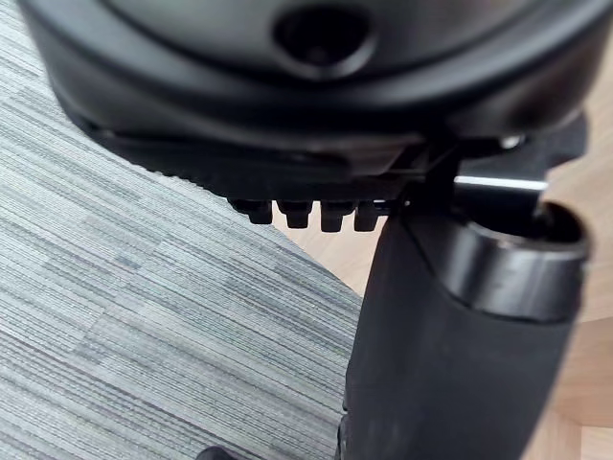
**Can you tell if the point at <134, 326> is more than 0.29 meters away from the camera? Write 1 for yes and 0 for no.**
1

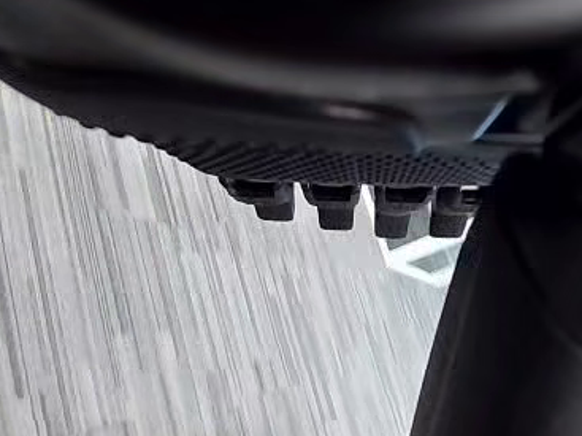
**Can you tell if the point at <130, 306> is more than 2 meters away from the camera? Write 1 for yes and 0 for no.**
0

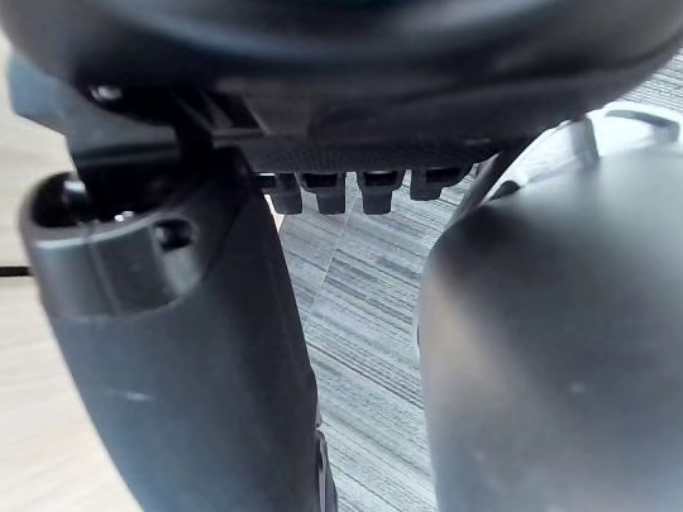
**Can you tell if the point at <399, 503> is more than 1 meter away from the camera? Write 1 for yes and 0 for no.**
0

